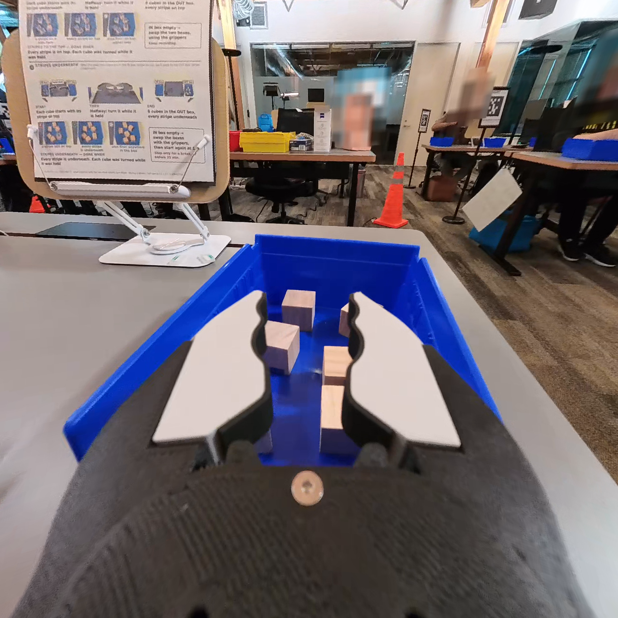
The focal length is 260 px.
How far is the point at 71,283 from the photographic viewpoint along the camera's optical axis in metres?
0.438

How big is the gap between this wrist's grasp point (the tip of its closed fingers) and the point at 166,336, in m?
0.116

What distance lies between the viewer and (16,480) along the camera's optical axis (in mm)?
197

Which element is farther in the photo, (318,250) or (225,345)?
(318,250)

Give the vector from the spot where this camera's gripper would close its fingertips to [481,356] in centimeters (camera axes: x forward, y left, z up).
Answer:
(16.1, -20.5, -6.3)

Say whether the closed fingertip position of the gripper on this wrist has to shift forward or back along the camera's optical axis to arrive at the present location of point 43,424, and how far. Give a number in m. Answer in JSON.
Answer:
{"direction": "forward", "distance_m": 0.088}

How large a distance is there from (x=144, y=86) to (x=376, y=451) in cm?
54.7

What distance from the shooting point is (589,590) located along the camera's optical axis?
0.153m

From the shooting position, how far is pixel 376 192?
14.301ft

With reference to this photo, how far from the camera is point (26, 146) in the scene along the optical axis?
406 mm

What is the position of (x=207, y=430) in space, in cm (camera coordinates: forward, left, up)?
(6.4, 2.5, -3.0)

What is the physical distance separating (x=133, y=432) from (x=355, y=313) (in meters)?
0.088

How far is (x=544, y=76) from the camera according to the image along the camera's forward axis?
4.641 metres

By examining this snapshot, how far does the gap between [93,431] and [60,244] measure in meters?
0.649

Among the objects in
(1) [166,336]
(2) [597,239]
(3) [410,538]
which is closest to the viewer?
(3) [410,538]

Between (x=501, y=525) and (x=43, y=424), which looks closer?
(x=501, y=525)

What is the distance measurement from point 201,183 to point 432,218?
3.379m

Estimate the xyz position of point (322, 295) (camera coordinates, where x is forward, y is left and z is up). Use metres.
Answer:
(0.377, -0.019, 0.019)

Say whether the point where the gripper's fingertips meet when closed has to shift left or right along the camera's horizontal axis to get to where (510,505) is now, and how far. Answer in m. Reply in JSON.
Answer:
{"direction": "right", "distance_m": 0.041}

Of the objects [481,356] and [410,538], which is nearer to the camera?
[410,538]

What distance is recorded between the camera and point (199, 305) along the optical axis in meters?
0.227

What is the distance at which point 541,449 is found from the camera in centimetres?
22.0

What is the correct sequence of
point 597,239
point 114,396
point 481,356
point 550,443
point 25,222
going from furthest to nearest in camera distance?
point 597,239
point 25,222
point 481,356
point 550,443
point 114,396

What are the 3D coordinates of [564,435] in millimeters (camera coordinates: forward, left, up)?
(230, -227, -112)

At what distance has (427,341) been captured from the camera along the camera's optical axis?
23.0 cm

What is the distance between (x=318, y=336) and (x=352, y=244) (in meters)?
0.125
